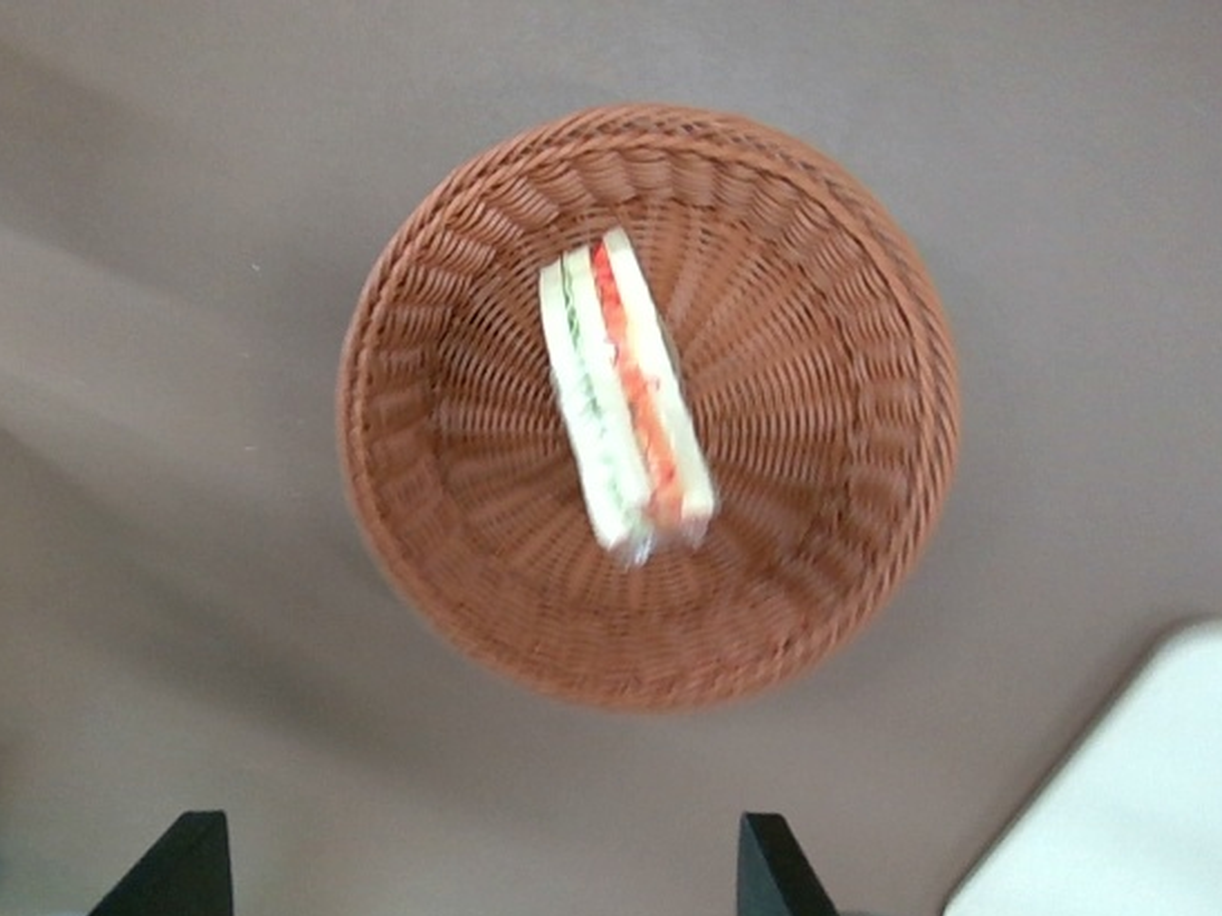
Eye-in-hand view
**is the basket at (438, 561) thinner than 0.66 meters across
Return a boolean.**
True

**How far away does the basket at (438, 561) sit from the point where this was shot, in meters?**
0.47 meters

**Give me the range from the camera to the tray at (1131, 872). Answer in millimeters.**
530 millimeters

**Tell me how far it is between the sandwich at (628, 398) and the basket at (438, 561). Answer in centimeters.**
16 centimeters

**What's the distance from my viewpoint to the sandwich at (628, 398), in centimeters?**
37 centimeters

